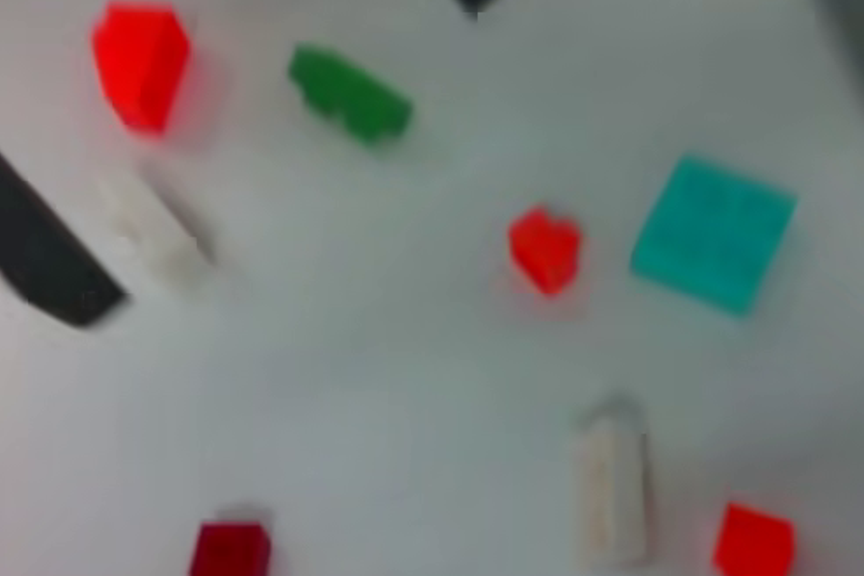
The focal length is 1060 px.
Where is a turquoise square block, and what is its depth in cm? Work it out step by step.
Position in the image: (717, 223)
Endpoints: (688, 293), (736, 174)
Span in the image = sqrt((736 - 688)^2 + (293 - 174)^2) = 128 px
Real span: about 3.3 cm
Depth = focal length * real span / span in the image = 1060 * 3.3 / 128 = 27.3 cm
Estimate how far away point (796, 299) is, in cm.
26.7
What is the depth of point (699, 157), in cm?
28.4
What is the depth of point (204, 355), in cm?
27.7
